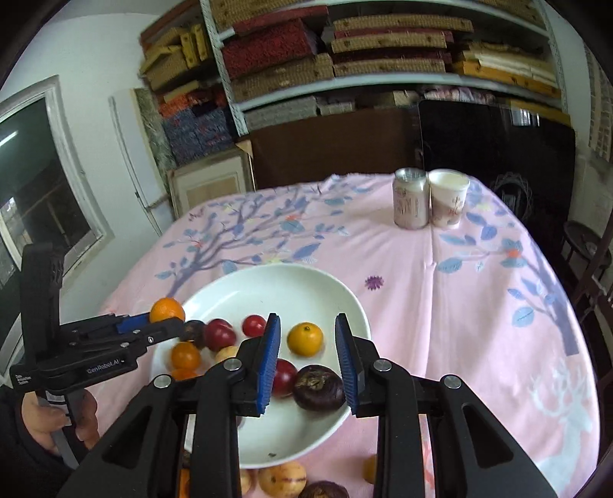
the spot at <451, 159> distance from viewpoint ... 83.9 centimetres.
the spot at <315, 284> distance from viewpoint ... 29.0 centimetres.
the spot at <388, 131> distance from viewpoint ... 92.9 centimetres.
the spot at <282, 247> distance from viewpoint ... 41.9 centimetres.
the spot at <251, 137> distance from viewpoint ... 111.4 centimetres.
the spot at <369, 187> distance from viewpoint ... 52.1 centimetres.
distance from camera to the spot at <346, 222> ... 43.3 centimetres.
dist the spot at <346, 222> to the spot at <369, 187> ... 15.0 centimetres.
